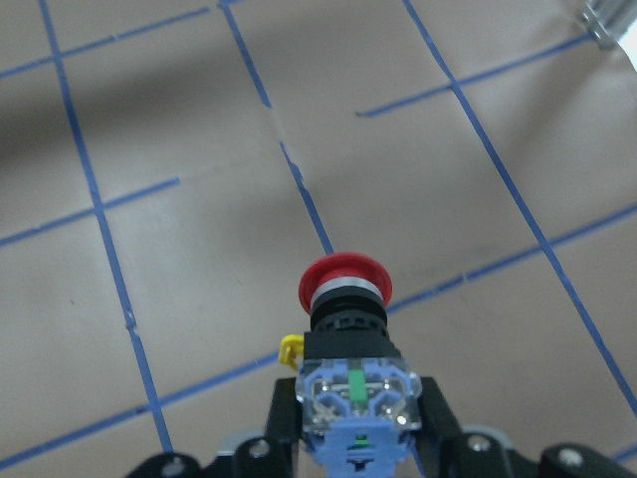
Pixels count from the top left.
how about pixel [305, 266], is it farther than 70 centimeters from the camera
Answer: no
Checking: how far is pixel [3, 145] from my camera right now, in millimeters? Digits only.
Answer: 567
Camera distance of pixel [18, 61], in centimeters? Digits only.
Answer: 59.6
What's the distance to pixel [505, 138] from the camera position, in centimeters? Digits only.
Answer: 58.2
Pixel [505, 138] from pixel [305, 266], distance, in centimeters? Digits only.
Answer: 29.9
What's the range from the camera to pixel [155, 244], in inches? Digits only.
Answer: 21.3
